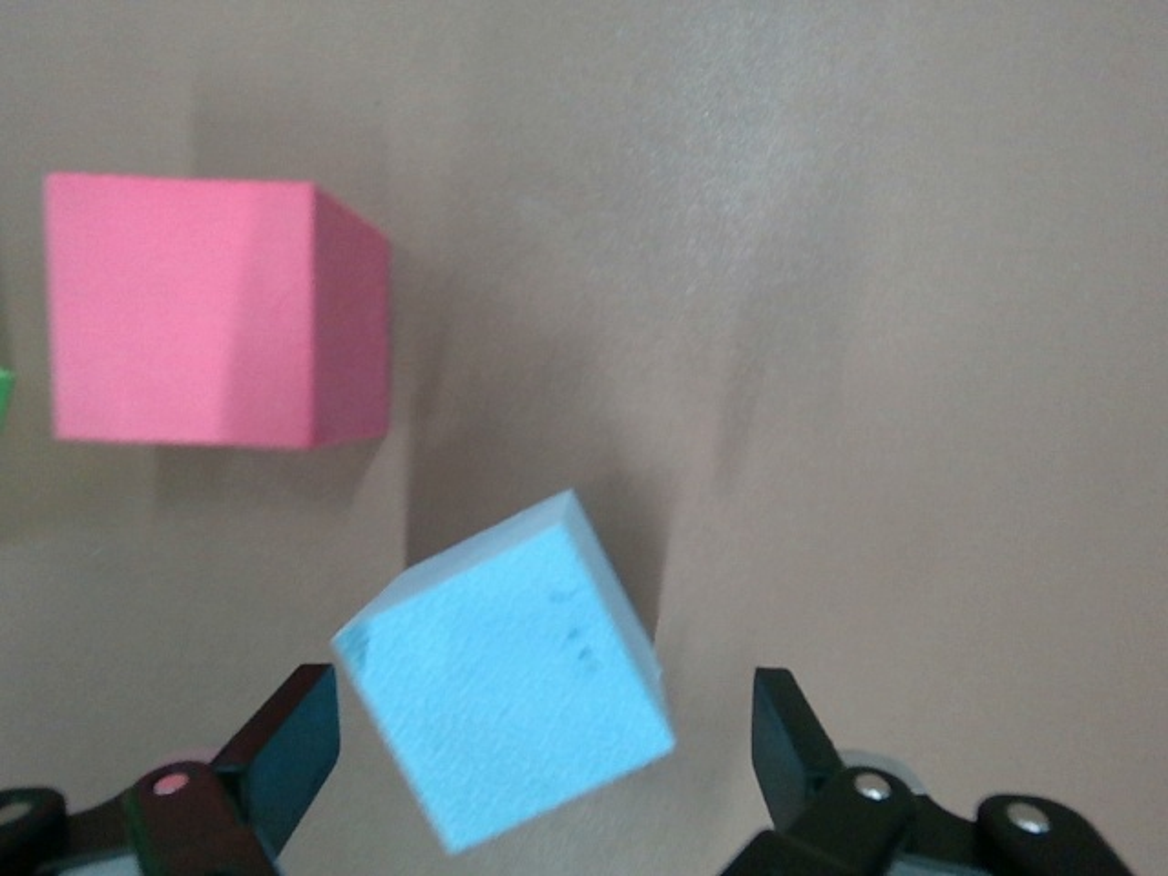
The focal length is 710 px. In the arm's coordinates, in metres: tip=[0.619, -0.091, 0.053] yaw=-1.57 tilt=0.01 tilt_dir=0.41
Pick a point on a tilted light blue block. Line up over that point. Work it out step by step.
Tilted light blue block: at (502, 692)
Going straight down, the gripper lands at: (545, 713)
Offset right in the image ~ -0.009 m
Offset up in the image ~ 0.007 m
Image right, in the arm's axes = (cos(yaw), sin(yaw)) = (cos(-1.57), sin(-1.57)) = (0.001, -1.000)
Image up, in the arm's axes = (-sin(yaw), cos(yaw)) = (1.000, 0.001)
Move = offset right * image right + offset up * image up = -0.009 * (0.001, -1.000) + 0.007 * (1.000, 0.001) = (0.007, 0.009) m
Target = tip + move = (0.619, -0.091) + (0.007, 0.009) = (0.626, -0.082) m
Length of the move = sqrt(0.007**2 + 0.009**2) = 0.011 m
Already lined up (within 0.02 m)? 0.011 < 0.02, so yes
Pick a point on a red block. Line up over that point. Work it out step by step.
Red block: at (208, 311)
Going straight down, the gripper lands at: (545, 713)
Offset right in the image ~ -0.074 m
Offset up in the image ~ 0.094 m
Image right, in the arm's axes = (cos(yaw), sin(yaw)) = (cos(-1.57), sin(-1.57)) = (0.001, -1.000)
Image up, in the arm's axes = (-sin(yaw), cos(yaw)) = (1.000, 0.001)
Move = offset right * image right + offset up * image up = -0.074 * (0.001, -1.000) + 0.094 * (1.000, 0.001) = (0.094, 0.074) m
Target = tip + move = (0.619, -0.091) + (0.094, 0.074) = (0.713, -0.017) m
Length of the move = sqrt(0.094**2 + 0.074**2) = 0.120 m
Already lined up (within 0.02 m)? 0.120 >= 0.02, so no
